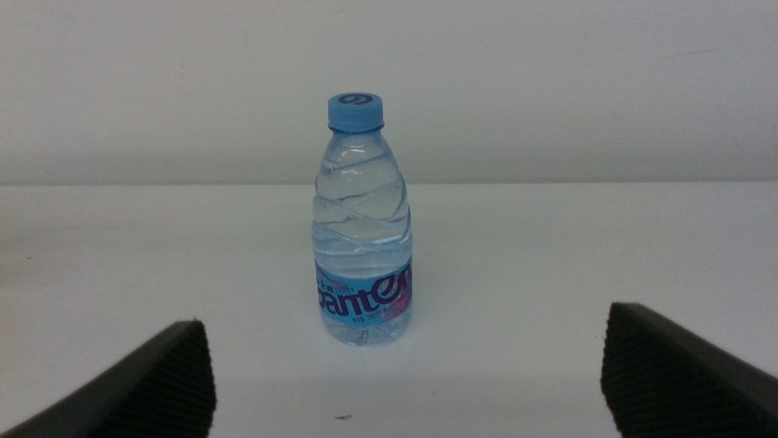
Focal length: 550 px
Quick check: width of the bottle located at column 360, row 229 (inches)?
2.3 inches
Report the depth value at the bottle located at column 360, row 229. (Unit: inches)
12.4 inches
